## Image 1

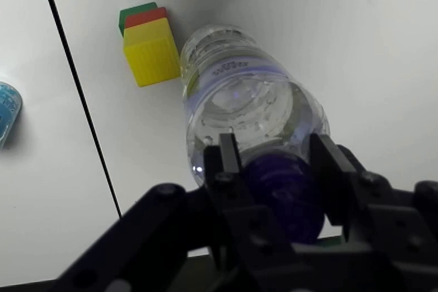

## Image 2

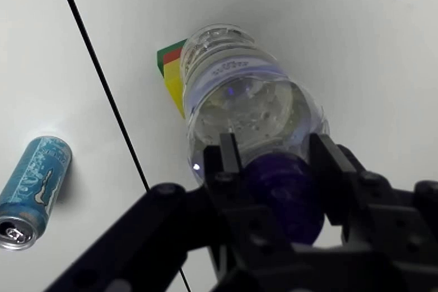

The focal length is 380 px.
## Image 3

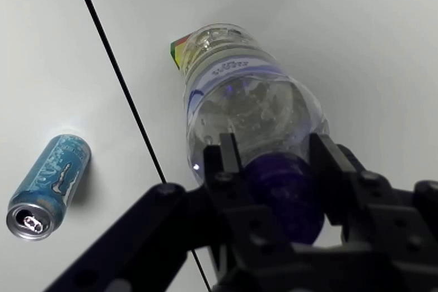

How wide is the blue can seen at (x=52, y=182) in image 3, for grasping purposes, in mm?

63 millimetres

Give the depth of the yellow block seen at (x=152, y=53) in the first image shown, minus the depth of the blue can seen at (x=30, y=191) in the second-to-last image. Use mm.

-71 millimetres

